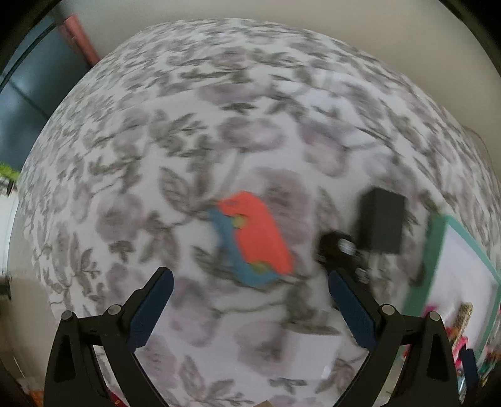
Input: From this photo, how wide is the orange toy? Roughly is fine.
Output: 0.04m
Input: What is the maximum extent of the orange toy? Roughly is fine.
Output: 0.07m
Input: closer one? the floral bed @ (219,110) / the orange toy
Output: The orange toy
